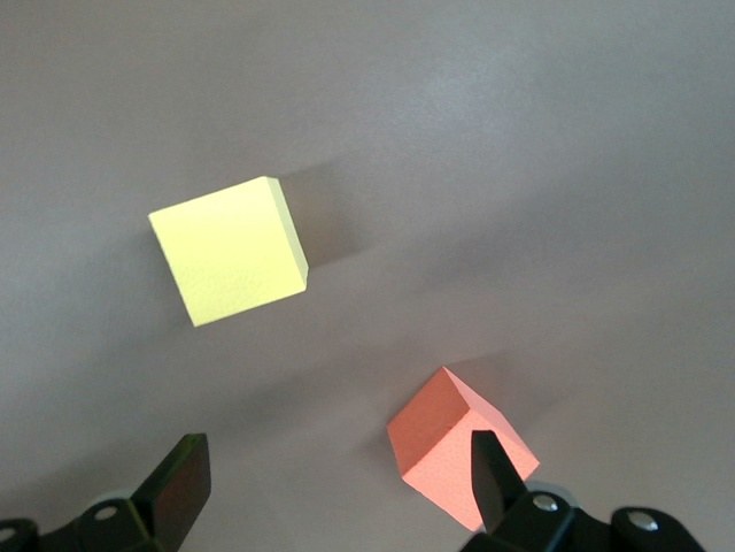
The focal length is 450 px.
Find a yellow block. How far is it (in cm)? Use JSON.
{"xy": [231, 246], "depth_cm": 22.1}
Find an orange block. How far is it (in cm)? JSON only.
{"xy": [430, 431], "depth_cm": 27.0}
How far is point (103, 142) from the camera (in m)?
0.264
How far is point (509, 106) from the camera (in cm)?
28.4
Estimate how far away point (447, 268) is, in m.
0.300
